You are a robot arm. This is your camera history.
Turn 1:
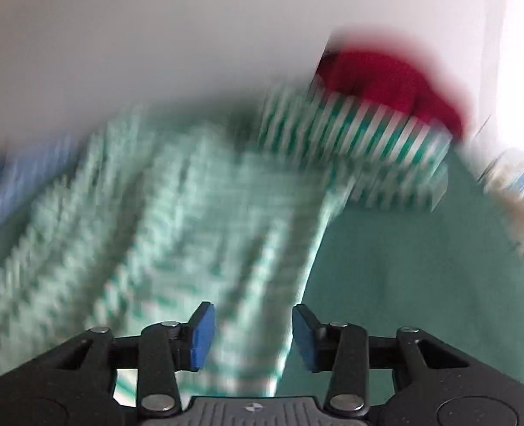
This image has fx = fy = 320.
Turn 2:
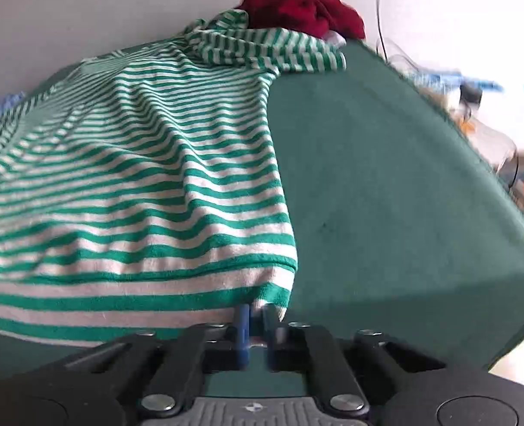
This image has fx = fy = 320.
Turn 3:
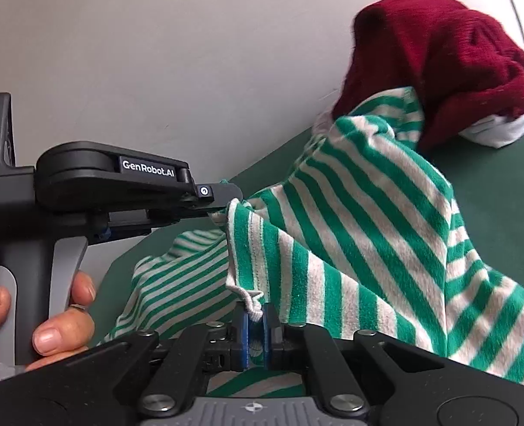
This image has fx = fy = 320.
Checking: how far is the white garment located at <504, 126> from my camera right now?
7.6 in
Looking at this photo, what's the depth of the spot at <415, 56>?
8.7 in
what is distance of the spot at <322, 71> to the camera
18.5 in
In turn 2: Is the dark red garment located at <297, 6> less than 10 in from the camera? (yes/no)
no
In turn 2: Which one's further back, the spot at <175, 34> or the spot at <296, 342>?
the spot at <175, 34>
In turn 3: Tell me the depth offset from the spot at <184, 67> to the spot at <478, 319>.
-13.1 in
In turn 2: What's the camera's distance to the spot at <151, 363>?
3.0 in
